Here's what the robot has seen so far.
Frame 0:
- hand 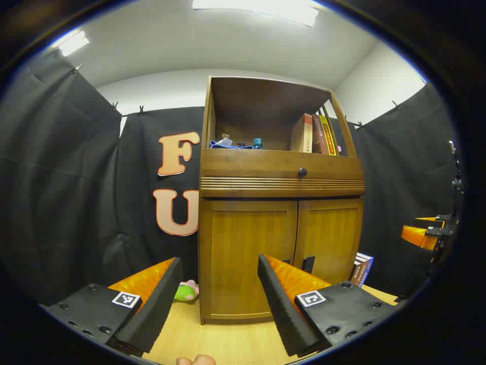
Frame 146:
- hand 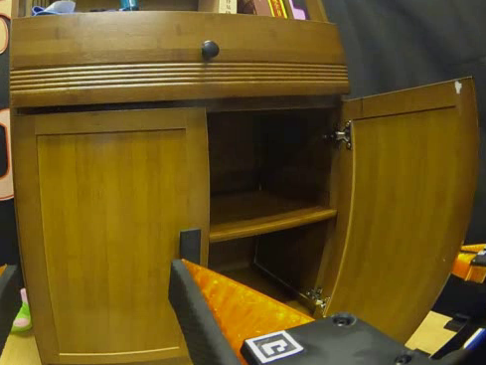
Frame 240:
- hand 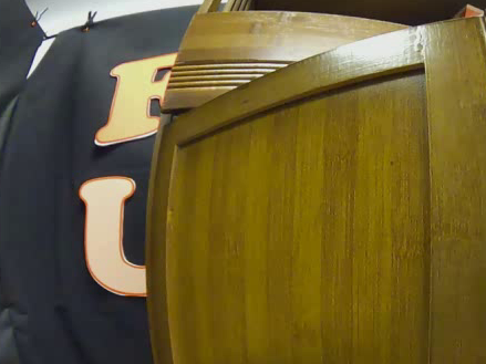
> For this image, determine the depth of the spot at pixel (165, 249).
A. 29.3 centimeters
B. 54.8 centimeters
A
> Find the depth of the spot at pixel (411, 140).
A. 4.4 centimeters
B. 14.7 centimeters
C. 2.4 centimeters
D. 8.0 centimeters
B
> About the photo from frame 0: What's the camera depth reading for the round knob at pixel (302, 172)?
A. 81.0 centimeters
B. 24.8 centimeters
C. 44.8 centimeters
C
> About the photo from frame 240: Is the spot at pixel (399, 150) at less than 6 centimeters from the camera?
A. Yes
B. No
B
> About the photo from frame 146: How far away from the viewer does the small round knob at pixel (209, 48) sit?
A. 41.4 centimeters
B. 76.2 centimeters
A
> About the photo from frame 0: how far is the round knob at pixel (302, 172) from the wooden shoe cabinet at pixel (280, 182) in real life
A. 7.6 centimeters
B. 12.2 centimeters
A
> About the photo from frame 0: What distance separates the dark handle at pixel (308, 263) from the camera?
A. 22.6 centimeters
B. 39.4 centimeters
B
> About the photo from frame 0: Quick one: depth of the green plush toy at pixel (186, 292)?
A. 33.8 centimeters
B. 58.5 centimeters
B
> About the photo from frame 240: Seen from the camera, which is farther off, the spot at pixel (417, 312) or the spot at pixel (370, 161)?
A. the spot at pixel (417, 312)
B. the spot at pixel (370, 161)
B
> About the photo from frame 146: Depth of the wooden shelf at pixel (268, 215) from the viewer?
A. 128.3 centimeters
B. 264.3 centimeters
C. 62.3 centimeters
C
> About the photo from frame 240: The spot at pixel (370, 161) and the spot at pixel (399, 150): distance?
1.5 centimeters.
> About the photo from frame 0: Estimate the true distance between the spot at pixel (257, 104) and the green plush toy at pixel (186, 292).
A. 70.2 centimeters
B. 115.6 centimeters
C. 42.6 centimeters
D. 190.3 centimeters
B
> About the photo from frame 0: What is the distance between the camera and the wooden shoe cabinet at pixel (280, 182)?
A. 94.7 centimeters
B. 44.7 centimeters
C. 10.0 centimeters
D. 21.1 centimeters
B
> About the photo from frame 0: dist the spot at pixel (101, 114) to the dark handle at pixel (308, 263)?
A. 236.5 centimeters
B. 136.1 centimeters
B
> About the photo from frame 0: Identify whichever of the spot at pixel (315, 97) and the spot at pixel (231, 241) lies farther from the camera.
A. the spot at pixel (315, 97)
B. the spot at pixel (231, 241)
A
